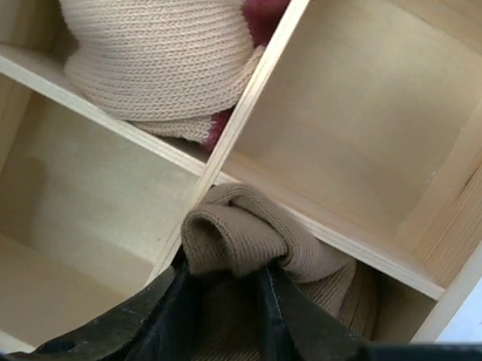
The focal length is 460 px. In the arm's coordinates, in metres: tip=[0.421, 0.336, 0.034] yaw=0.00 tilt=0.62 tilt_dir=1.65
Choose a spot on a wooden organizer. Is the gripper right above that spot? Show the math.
Wooden organizer: at (429, 79)
Where the gripper would land: (226, 263)
Error right in the image: about 0.067 m
Error up in the image: about 0.057 m
Image right, in the arm's axes = (cos(yaw), sin(yaw)) = (cos(0.00), sin(0.00)) = (1.000, 0.000)
Image up, in the arm's axes = (-sin(yaw), cos(yaw)) = (0.000, 1.000)
Move = error right * image right + error up * image up = 0.067 * (1.000, 0.000) + 0.057 * (0.000, 1.000) = (0.067, 0.057) m
New position = tip + move = (0.421, 0.336) + (0.067, 0.057) = (0.488, 0.393) m
Distance to move = sqrt(0.067^2 + 0.057^2) = 0.088 m
Lined up (within 0.02 m)? 0.088 >= 0.02, so no
